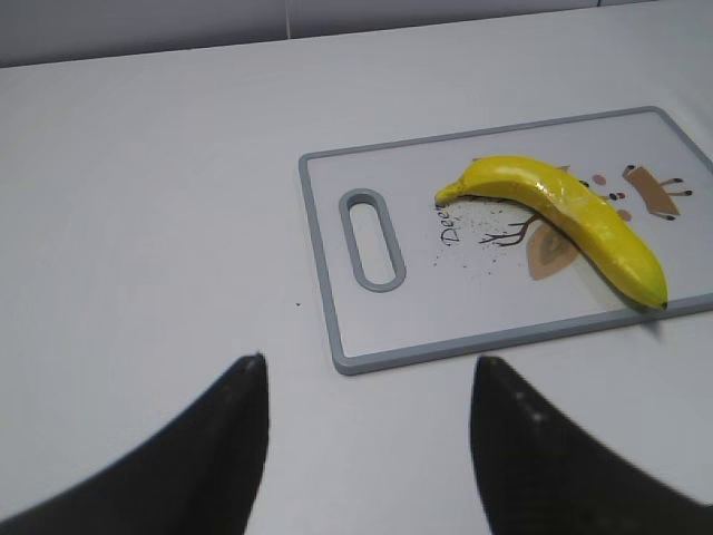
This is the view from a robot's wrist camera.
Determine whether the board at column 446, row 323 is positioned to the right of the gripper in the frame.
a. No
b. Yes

b

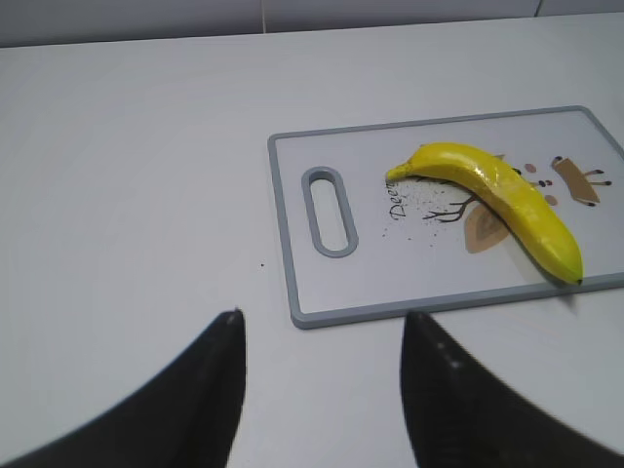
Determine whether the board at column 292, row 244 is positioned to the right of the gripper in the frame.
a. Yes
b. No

b

